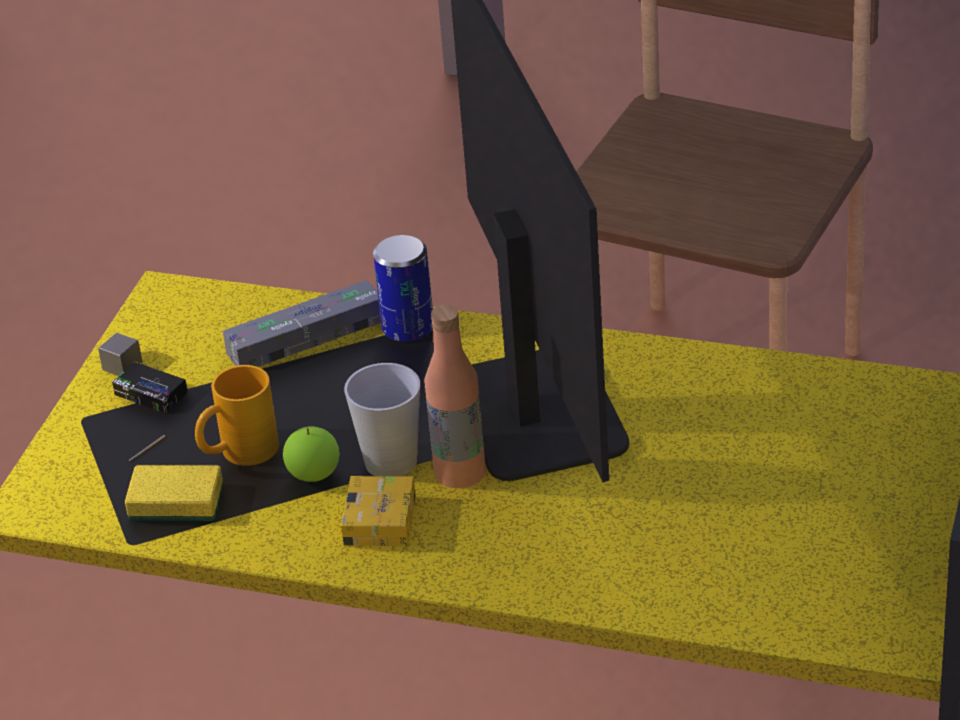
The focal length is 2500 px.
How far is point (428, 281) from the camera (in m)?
3.076
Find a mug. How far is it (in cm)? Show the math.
Pixel: (241, 416)
Edges: (226, 369), (240, 464)
Span in pixels = √((240 - 226)² + (464 - 369)²) = 96 px
Physical span ≈ 11.3 cm
Distance from the camera = focal length · physical span / span in pixels = 2500 · 11.3 / 96 = 294.3 cm
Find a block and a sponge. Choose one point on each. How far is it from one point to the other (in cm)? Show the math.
Block: pixel (119, 353), depth ≈ 307.1 cm
Sponge: pixel (174, 493), depth ≈ 286.4 cm
Gap in the image plane ≈ 18.6 cm
Depth gap = 307.1 - 286.4 = 20.7 cm
Total distance = √(gap in the image plane² + depth gap²) = √(18.6² + 20.7²) = 27.8 cm
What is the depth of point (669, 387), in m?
3.003
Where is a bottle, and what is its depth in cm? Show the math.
Pixel: (453, 406)
Edges: (426, 398), (478, 394)
Span in pixels = √((478 - 426)² + (398 - 394)²) = 52 px
Physical span ≈ 5.9 cm
Distance from the camera = focal length · physical span / span in pixels = 2500 · 5.9 / 52 = 283.7 cm
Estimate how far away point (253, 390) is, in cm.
295.2
